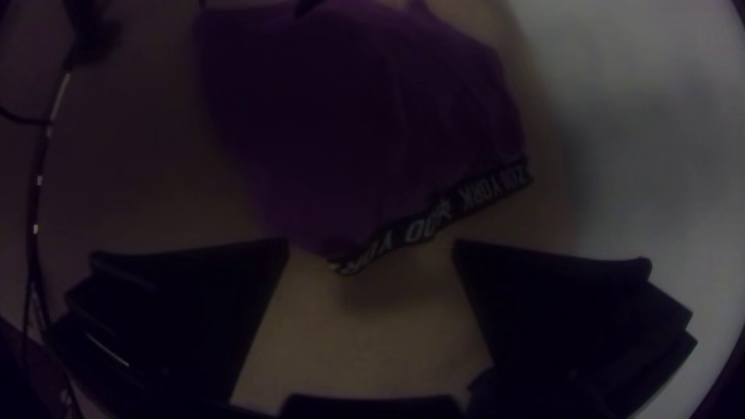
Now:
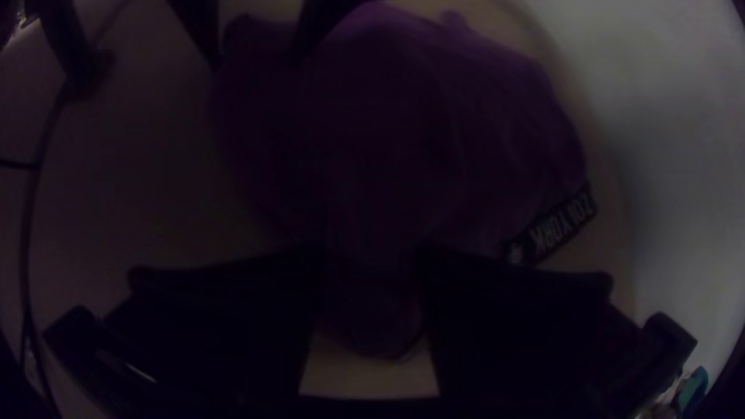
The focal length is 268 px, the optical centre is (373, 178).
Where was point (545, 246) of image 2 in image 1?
[473, 202]
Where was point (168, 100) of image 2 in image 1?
[170, 68]
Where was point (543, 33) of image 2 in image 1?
[509, 19]
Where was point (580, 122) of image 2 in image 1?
[530, 104]
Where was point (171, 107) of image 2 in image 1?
[173, 74]
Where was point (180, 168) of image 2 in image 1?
[183, 122]
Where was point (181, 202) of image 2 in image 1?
[183, 148]
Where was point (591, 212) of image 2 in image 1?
[525, 181]
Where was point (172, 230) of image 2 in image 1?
[176, 170]
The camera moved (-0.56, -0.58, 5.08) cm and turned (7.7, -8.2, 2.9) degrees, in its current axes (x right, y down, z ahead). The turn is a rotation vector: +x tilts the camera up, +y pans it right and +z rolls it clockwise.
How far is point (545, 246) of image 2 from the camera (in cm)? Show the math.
Match in image 1: (473, 202)
Lens distortion: too large to triangulate
Depth ≈ 18.8 cm
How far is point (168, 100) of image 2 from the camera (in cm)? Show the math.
Match in image 1: (170, 68)
Lens distortion: too large to triangulate
Depth ≈ 12.5 cm
